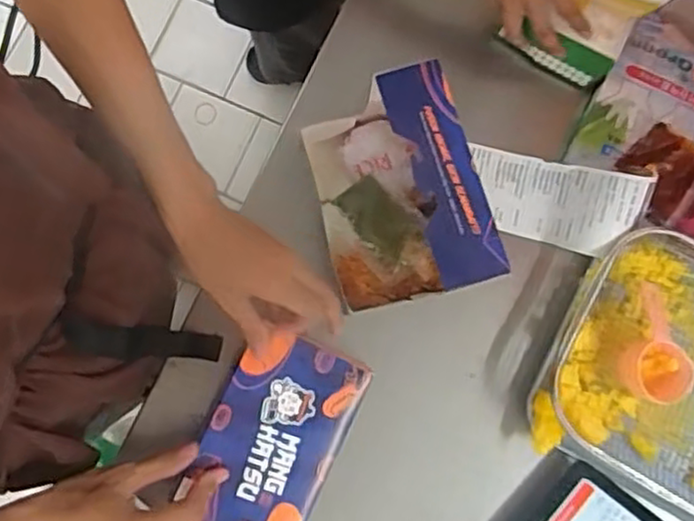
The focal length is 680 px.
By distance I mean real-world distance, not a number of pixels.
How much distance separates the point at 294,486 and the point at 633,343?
333mm

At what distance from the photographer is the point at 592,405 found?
655 millimetres

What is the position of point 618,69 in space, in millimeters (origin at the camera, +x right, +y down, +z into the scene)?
(261, -189, 690)

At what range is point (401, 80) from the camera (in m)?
0.526

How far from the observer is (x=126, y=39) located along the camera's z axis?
46.2 centimetres

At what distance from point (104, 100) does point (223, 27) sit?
3.668 ft

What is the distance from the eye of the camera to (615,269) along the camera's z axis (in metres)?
0.679

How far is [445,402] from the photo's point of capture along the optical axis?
67.6 centimetres

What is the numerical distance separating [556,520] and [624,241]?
0.811 ft

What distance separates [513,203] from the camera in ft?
2.250

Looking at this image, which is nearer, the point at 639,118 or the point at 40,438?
the point at 40,438

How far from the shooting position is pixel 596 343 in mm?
670

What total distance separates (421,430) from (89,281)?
0.354 metres

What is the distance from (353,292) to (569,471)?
0.818ft

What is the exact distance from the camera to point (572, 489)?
25.08 inches

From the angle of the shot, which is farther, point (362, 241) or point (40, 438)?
point (362, 241)

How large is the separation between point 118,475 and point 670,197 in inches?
21.61

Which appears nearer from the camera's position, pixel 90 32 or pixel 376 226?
pixel 90 32

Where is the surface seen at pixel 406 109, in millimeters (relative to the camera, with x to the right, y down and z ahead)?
(44, -118, 526)

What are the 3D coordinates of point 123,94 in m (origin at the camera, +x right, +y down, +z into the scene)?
(-0.163, -0.121, 0.470)

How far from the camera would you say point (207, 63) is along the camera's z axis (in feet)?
4.908

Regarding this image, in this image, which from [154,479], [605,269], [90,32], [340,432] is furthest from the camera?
[605,269]

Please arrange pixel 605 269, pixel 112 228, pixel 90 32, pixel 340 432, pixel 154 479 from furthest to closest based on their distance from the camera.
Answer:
pixel 605 269
pixel 340 432
pixel 154 479
pixel 112 228
pixel 90 32
